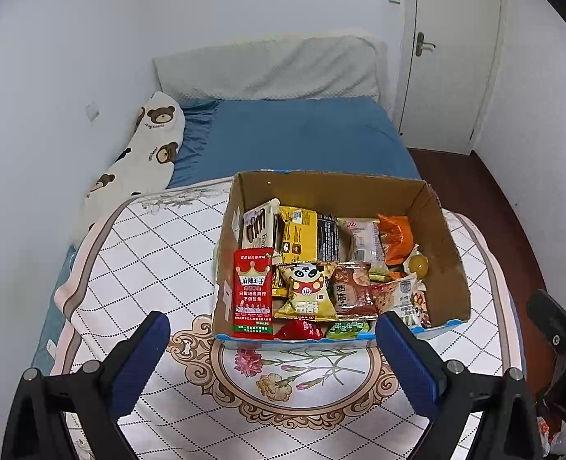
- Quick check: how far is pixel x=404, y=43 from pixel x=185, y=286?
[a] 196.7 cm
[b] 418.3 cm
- a
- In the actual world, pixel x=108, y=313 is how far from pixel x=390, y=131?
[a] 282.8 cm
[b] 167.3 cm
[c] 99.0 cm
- b
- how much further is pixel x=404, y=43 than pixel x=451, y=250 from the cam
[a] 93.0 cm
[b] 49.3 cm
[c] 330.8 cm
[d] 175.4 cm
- a
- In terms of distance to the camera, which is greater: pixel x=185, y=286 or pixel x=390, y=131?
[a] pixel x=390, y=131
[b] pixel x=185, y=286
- a
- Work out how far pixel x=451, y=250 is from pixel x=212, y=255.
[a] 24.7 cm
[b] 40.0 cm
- b
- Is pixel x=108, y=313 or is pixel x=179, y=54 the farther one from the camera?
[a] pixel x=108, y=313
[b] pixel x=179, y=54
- b
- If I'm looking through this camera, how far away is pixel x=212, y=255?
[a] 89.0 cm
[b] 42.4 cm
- b
